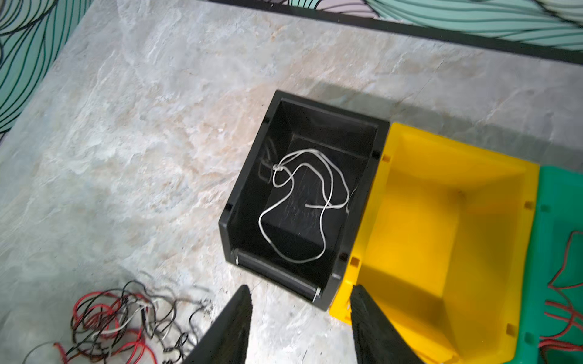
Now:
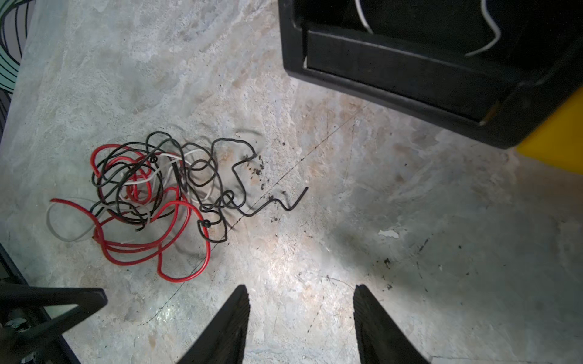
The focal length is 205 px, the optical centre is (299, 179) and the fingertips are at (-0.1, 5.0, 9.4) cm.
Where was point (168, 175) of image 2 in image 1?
[134, 319]
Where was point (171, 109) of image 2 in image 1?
[140, 261]
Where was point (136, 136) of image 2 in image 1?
[104, 282]
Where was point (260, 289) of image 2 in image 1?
out of view
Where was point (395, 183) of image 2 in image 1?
[289, 318]
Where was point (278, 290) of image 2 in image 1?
out of view
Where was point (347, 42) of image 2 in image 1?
[257, 262]
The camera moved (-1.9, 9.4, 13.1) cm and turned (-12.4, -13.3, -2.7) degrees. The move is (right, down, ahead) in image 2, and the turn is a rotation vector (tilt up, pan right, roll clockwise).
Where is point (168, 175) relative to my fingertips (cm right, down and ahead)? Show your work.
Same point in image 1: (134, 319)
Lens distortion: small, but non-square pixels can throw off triangulation
Estimated depth ≈ 19.8 cm
Right of the camera = (x - centre x) * depth / focal length = (168 - 299) * 19.8 / 205 = -12.7 cm
Down from the camera = (y - centre y) * depth / focal length = (175 - 179) * 19.8 / 205 = -0.4 cm
From the fingertips = (right, down, depth) - fingertips = (-12.7, -0.4, 19.8) - (-0.1, 5.0, 9.4) = (-12.6, -5.4, 10.4) cm
Between the fingers? no
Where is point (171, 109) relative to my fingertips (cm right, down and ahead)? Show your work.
Same point in image 1: (140, 261)
Lens distortion: small, but non-square pixels can throw off triangulation
Estimated depth ≈ 20.1 cm
Right of the camera ≈ -12.6 cm
Down from the camera ≈ -6.4 cm
From the fingertips = (right, down, depth) - fingertips = (-12.6, -6.4, 20.1) - (-0.1, 5.0, 9.4) = (-12.5, -11.4, 10.7) cm
Between the fingers? no
